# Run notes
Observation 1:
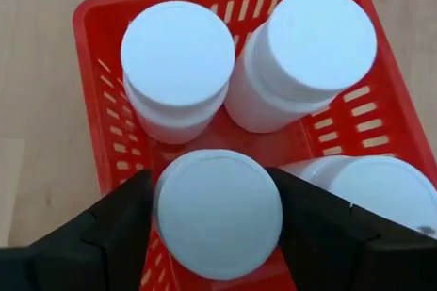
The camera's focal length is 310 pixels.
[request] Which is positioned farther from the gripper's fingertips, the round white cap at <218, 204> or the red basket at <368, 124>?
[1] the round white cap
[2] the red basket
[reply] [2]
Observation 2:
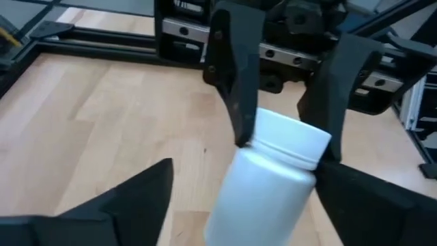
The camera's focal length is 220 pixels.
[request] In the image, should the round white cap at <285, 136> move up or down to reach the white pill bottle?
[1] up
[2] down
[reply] [2]
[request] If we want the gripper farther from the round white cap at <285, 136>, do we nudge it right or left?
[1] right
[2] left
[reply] [2]
